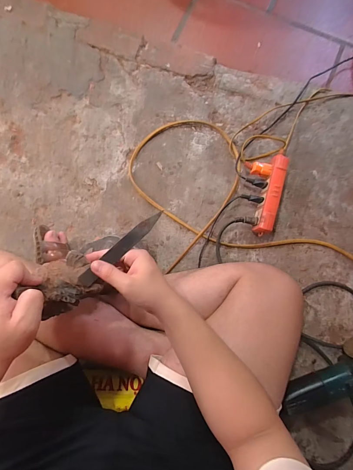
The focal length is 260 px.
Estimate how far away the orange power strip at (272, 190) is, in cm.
65.1
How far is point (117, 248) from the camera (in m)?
0.371
